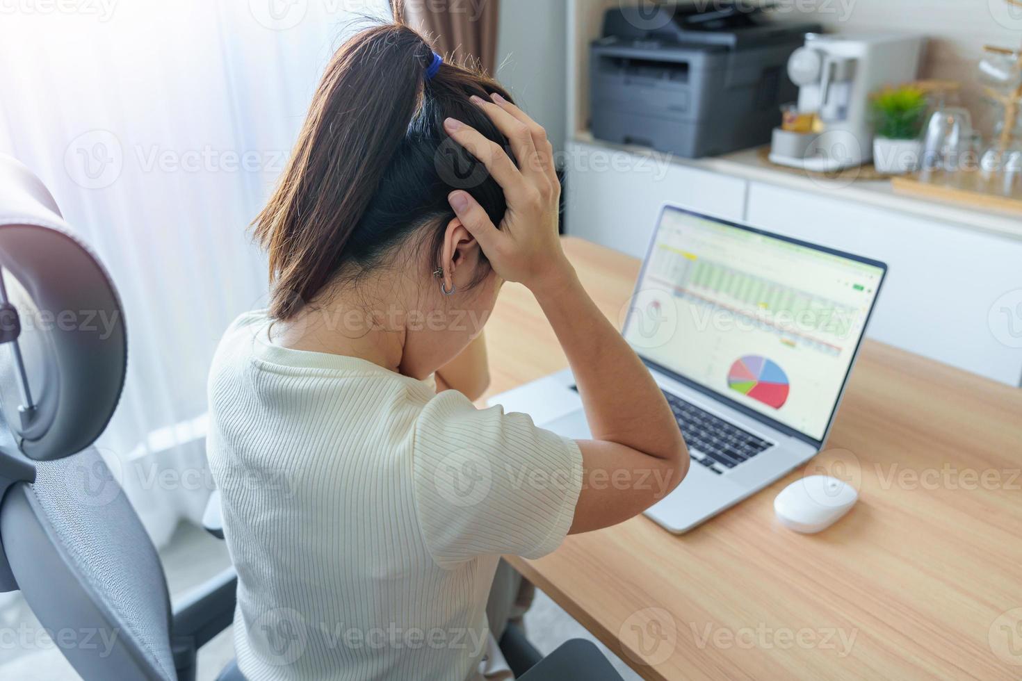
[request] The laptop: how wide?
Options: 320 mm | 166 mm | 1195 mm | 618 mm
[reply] 320 mm
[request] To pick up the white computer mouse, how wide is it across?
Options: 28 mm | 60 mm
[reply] 60 mm
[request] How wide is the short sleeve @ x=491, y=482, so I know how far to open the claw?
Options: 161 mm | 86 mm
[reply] 161 mm
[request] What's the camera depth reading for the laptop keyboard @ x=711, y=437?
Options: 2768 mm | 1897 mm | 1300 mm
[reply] 1300 mm
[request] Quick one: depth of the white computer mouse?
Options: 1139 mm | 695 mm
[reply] 1139 mm
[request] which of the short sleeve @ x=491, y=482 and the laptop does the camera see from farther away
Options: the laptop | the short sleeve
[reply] the laptop
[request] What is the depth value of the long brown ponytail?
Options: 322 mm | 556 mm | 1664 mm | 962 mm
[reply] 962 mm
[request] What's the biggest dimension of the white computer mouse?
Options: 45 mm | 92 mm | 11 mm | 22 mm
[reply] 92 mm
